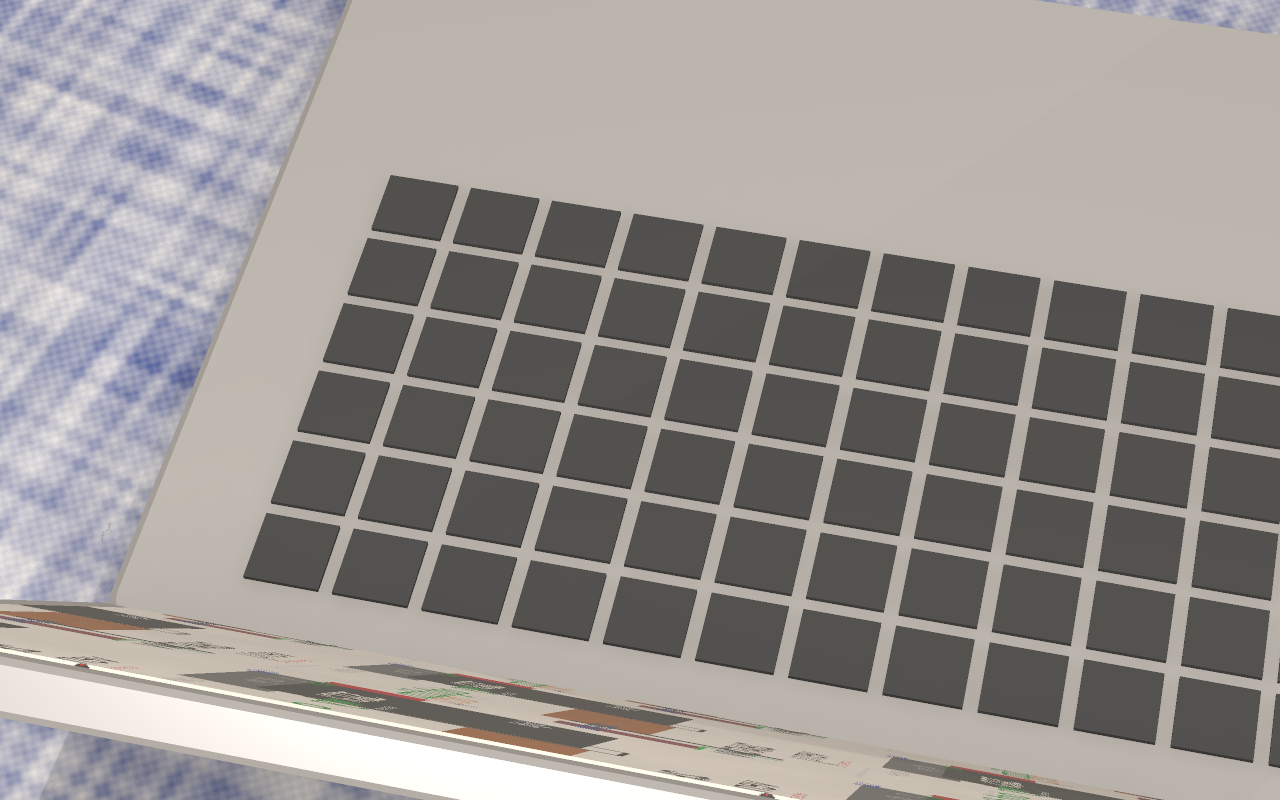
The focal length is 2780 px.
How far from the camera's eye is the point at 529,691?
0.510 meters

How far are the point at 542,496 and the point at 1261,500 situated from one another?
0.149 meters

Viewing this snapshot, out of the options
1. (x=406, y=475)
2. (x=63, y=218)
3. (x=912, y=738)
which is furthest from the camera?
(x=63, y=218)

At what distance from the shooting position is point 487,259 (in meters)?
0.619

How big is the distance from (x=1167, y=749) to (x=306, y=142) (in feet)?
0.795

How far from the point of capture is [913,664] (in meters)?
0.555

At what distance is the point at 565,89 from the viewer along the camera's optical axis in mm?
650

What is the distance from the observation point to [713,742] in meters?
0.454

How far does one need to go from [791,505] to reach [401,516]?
8.1 centimetres

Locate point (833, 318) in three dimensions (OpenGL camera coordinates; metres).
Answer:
(0.042, 0.018, -0.607)

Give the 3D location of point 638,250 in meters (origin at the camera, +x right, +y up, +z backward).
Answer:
(0.000, 0.033, -0.620)

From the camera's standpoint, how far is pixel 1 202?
650mm

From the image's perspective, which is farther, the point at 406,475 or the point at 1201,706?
the point at 406,475

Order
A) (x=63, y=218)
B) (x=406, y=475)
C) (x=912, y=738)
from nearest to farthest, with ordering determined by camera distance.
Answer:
(x=912, y=738) → (x=406, y=475) → (x=63, y=218)

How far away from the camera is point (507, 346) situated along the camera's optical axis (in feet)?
1.984

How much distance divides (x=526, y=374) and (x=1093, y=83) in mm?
154

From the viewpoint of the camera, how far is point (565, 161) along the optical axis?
63.7cm

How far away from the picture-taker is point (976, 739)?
54.5cm

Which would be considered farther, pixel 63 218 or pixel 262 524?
pixel 63 218

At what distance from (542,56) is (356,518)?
13.6cm

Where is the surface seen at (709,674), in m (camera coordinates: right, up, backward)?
(0.014, -0.055, -0.556)

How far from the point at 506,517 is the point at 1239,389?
0.159 metres

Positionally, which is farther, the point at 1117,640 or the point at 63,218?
the point at 63,218
